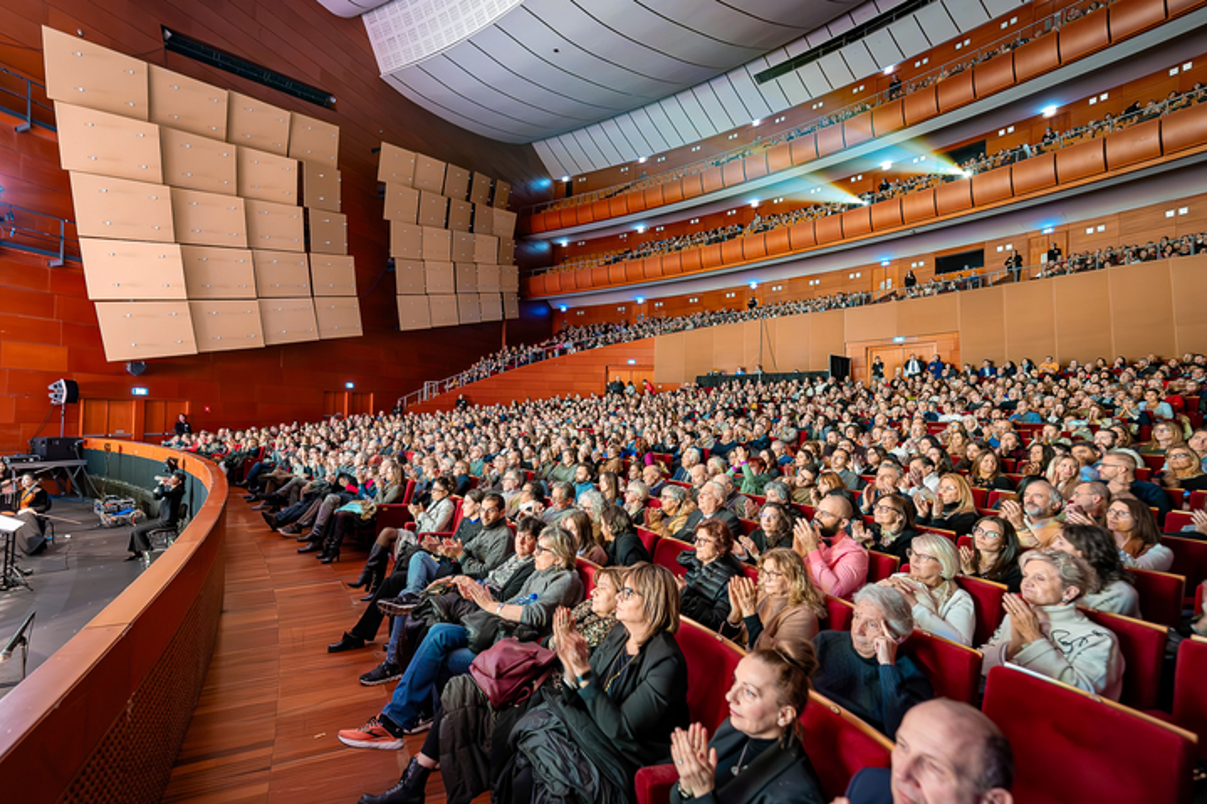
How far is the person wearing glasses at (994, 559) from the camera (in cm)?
220.3
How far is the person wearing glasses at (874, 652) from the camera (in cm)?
153.3
